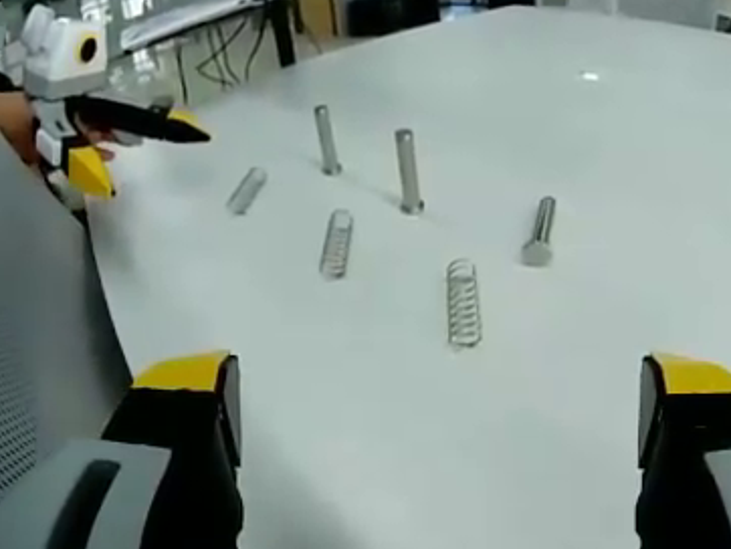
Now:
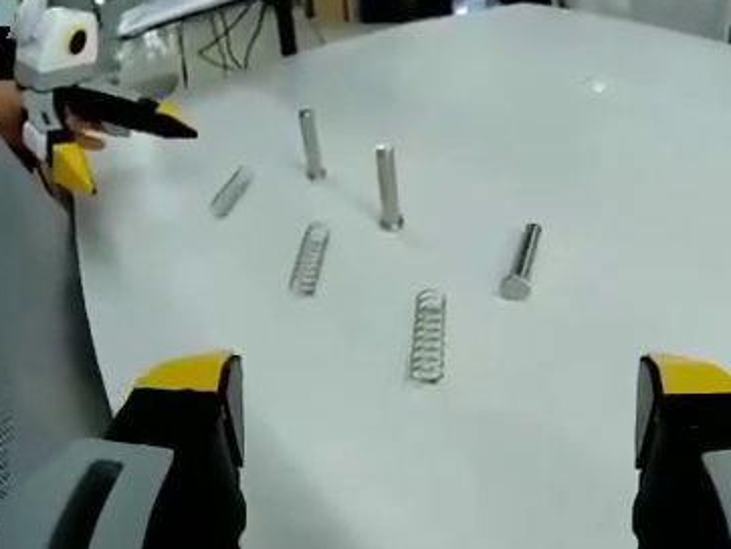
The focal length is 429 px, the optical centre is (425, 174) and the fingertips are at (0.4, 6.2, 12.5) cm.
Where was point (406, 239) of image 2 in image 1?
[429, 219]
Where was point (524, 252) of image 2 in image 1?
[541, 223]
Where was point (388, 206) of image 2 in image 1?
[409, 191]
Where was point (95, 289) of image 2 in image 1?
[116, 291]
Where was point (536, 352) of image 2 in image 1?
[564, 311]
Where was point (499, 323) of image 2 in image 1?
[527, 288]
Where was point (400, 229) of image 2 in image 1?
[421, 212]
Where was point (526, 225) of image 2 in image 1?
[540, 198]
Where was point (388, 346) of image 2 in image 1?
[423, 315]
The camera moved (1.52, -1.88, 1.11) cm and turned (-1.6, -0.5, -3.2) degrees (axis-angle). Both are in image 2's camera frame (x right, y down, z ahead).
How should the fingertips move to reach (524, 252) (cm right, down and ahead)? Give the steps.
In image 1: (541, 223)
Lens distortion: small
Without the rotation = (541, 223) rotated by (1.6, 0.5, 3.2) degrees = (542, 217)
Shift in y = 217 - 252 = -35 px
Pixels from centre = 217 - 174 = 43 px
Depth = (focal length * move down - pixels from centre * move ahead) / shift = (429 * (-1.88) - 43 * 1.11) / (-35) = (-806.52 - 47.73) / (-35) = -854.25 / (-35) = 24.4 cm
Right of the camera ≈ 5.8 cm
Down from the camera ≈ 4.6 cm
From the fingertips = (right, down, depth) - fingertips = (5.8, 4.6, 24.4) - (0.4, 6.2, 12.5) = (5.4, -1.6, 11.9) cm
If I closed now, would that point be between the fingertips? no
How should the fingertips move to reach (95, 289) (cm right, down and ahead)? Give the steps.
In image 1: (116, 291)
Lens distortion: too large to triangulate
Estimated depth ≈ 22.9 cm
Right of the camera ≈ -23.3 cm
Down from the camera ≈ 8.2 cm
From the fingertips = (right, down, depth) - fingertips = (-23.3, 8.2, 22.9) - (0.4, 6.2, 12.5) = (-23.7, 2.0, 10.4) cm
If I closed now, would that point be between the fingertips? no
